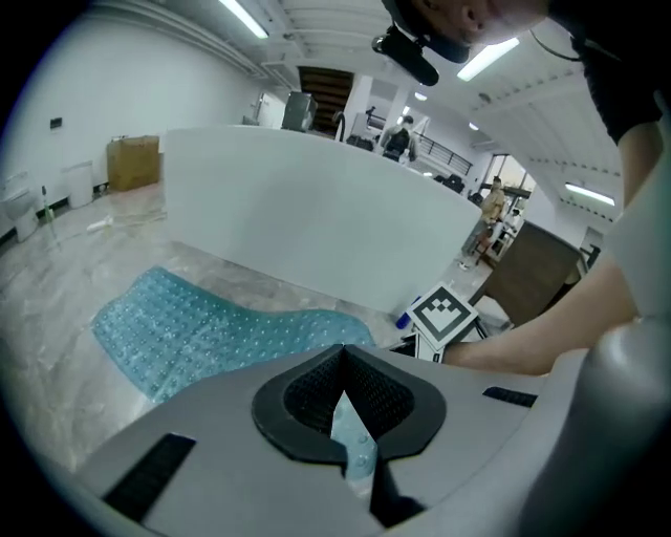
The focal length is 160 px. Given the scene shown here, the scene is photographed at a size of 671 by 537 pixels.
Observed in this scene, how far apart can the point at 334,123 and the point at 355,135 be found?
158.8 centimetres

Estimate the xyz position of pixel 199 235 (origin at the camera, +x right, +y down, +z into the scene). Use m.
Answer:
(-0.638, -0.147, 0.585)

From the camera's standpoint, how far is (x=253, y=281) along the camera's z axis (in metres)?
0.578

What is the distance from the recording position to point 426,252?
0.544 m

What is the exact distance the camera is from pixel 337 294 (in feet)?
2.188

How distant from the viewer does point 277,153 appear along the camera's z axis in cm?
42.5

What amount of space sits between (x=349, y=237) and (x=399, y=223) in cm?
17.8

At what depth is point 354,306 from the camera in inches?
26.06

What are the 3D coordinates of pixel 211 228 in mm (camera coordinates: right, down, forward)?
(-554, -171, 571)

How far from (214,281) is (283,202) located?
1.290 feet

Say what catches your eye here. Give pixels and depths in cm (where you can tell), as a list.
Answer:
- mat (354, 446)
- white curved panel (314, 220): 52.9 cm

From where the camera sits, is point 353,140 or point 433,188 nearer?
point 433,188

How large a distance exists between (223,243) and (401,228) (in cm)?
71.5

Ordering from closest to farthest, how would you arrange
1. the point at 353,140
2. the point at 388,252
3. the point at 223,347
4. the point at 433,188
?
the point at 223,347
the point at 433,188
the point at 388,252
the point at 353,140

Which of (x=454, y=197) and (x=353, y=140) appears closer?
(x=454, y=197)

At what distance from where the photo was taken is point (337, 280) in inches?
25.19

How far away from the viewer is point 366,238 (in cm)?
54.5

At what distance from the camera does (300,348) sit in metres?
0.417
